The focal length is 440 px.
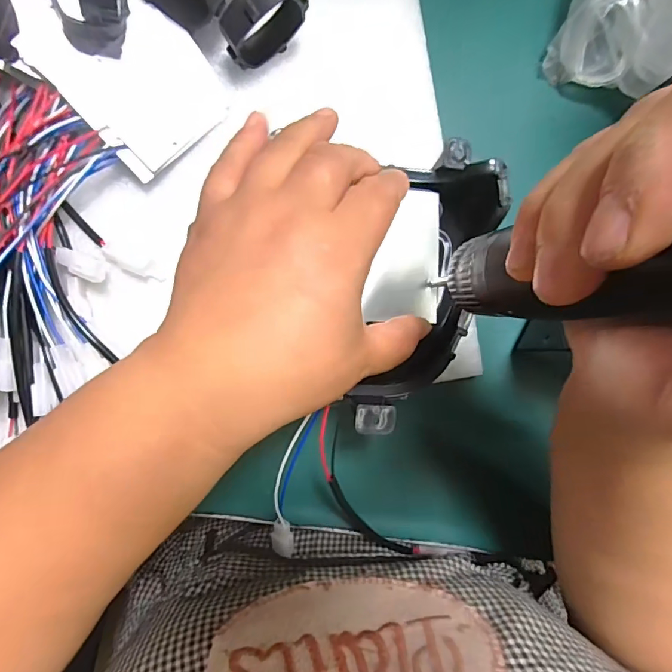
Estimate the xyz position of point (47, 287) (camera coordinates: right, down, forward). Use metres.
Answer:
(-0.162, -0.027, 0.241)

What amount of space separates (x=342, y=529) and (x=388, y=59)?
304 mm

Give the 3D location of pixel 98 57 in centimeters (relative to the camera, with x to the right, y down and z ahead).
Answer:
(-13.1, -15.3, 24.4)

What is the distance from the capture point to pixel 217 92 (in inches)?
10.78

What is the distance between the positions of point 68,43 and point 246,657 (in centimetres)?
32.0

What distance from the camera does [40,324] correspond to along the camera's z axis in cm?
23.4

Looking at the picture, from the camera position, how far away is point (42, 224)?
0.244 metres

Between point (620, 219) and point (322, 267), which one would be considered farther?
point (322, 267)

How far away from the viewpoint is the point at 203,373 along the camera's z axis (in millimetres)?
155

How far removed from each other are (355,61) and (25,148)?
0.203 meters

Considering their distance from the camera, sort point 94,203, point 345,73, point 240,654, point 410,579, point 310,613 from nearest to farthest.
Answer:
point 240,654 → point 310,613 → point 410,579 → point 94,203 → point 345,73

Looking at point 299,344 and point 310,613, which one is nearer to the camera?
point 299,344

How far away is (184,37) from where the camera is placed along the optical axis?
0.873ft

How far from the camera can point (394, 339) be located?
0.691 feet

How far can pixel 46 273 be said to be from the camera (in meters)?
0.242

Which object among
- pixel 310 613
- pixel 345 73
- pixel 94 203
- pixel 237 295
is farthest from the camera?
pixel 345 73

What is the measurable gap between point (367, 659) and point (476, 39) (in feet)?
1.143

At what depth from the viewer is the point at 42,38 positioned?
0.769 ft

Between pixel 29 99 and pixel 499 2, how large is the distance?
28.7 centimetres

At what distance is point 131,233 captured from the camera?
0.863 ft

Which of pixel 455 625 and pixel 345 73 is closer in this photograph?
pixel 455 625

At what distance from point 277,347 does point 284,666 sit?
0.456 ft

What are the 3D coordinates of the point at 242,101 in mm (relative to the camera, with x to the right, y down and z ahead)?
(-59, -145, 280)
